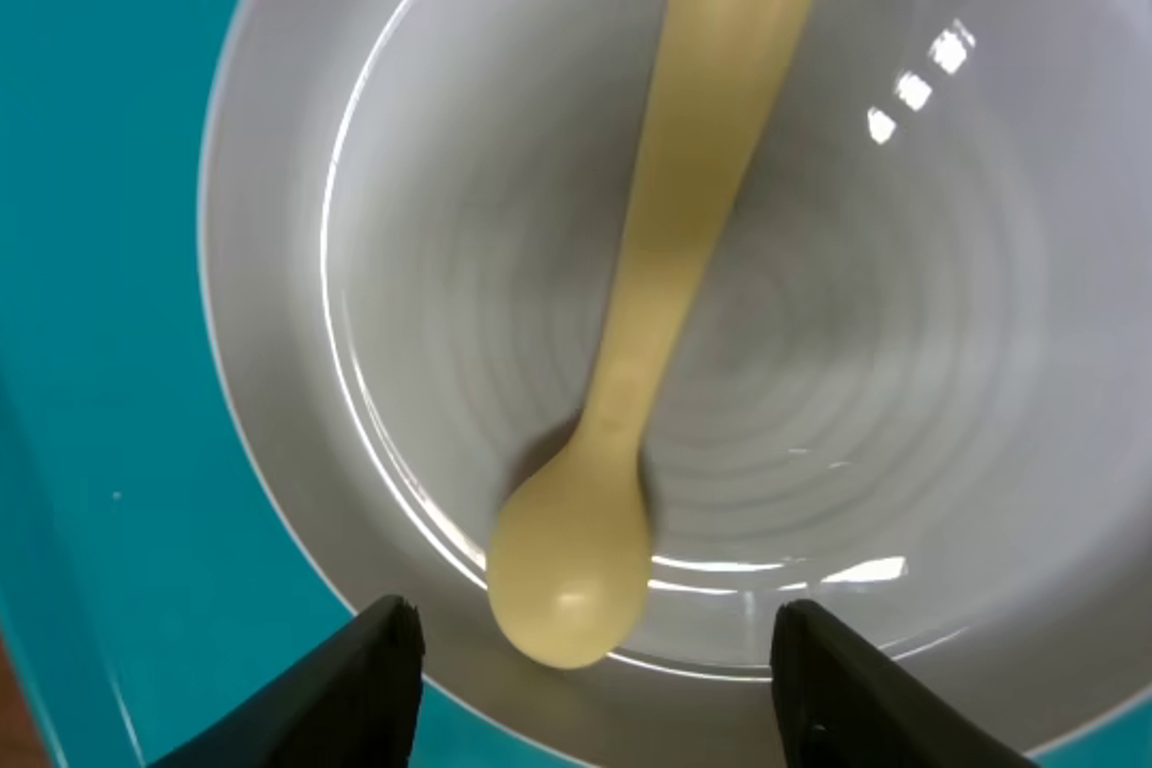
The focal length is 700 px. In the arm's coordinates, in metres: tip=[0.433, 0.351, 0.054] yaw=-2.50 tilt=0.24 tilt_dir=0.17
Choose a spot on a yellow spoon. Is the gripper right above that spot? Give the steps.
Yellow spoon: pixel (569, 565)
Where the gripper would land: (645, 483)
Error right in the picture ≈ -0.015 m
Error up in the picture ≈ -0.016 m
Picture right, in the arm's axes = (cos(yaw), sin(yaw)) = (cos(-2.50), sin(-2.50)) = (-0.801, -0.598)
Picture up, in the arm's axes = (-sin(yaw), cos(yaw)) = (0.598, -0.801)
Move = error right * picture right + error up * picture up = -0.015 * (-0.801, -0.598) + (-0.016) * (0.598, -0.801) = (0.002, 0.022) m
New position = tip + move = (0.433, 0.351) + (0.002, 0.022) = (0.435, 0.373) m
Length of the move = sqrt(0.002^2 + 0.022^2) = 0.022 m
Lined up (within 0.02 m)? 0.022 >= 0.02, so no
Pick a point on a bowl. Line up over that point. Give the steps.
Bowl: pixel (964, 448)
Where the gripper would land: (645, 483)
Error right in the picture ≈ 0.057 m
Error up in the picture ≈ 0.014 m
Picture right, in the arm's axes = (cos(yaw), sin(yaw)) = (cos(-2.50), sin(-2.50)) = (-0.801, -0.598)
Picture up, in the arm's axes = (-sin(yaw), cos(yaw)) = (0.598, -0.801)
Move = error right * picture right + error up * picture up = 0.057 * (-0.801, -0.598) + 0.014 * (0.598, -0.801) = (-0.037, -0.045) m
New position = tip + move = (0.433, 0.351) + (-0.037, -0.045) = (0.396, 0.306) m
Length of the move = sqrt((-0.037)^2 + (-0.045)^2) = 0.058 m
Lined up before the move (within 0.02 m)? 0.058 >= 0.02, so no
